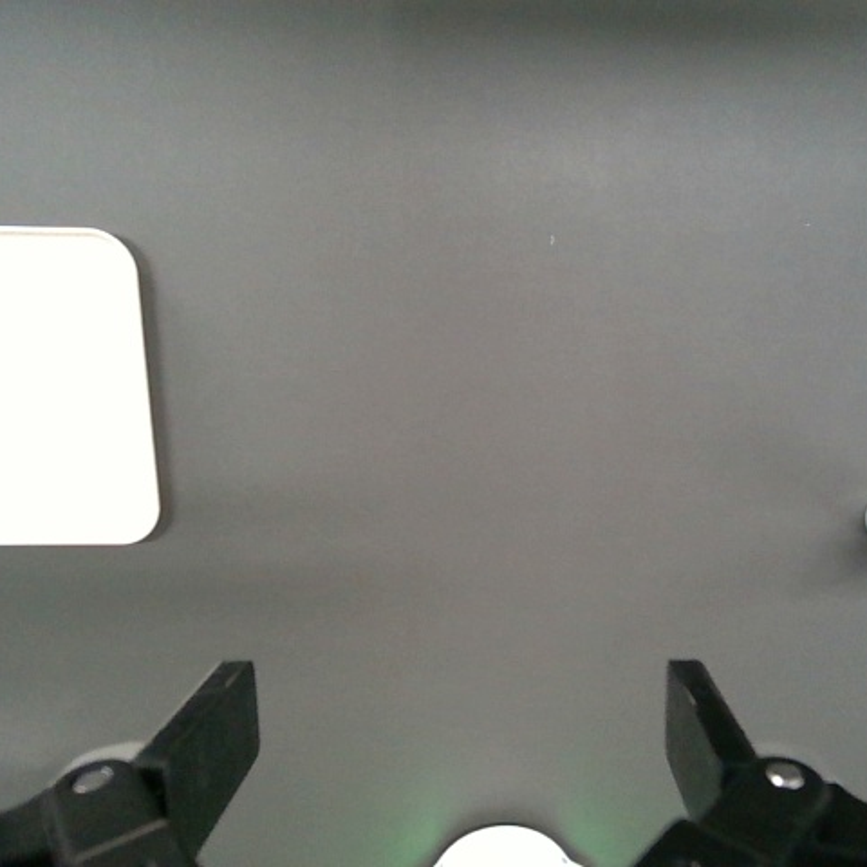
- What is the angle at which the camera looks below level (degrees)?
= 77
